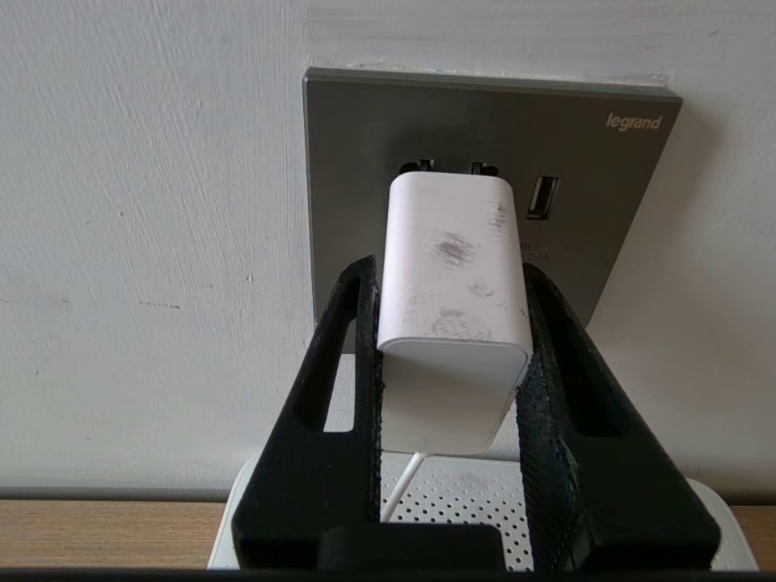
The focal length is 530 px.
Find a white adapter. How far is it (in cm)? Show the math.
Pixel: (453, 275)
Edge pixels: (380, 312), (527, 312)
Size in the image = 527 - 380 = 147 px
Actual size ≈ 2.9 cm
Depth = focal length × actual size / size in the image = 530 × 2.9 / 147 = 10.5 cm
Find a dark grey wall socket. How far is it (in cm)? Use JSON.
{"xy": [364, 162], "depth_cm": 13.1}
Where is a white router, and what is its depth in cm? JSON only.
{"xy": [461, 502], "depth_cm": 21.5}
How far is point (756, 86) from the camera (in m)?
0.127
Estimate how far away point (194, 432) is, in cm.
22.0
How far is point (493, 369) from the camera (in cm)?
10.4
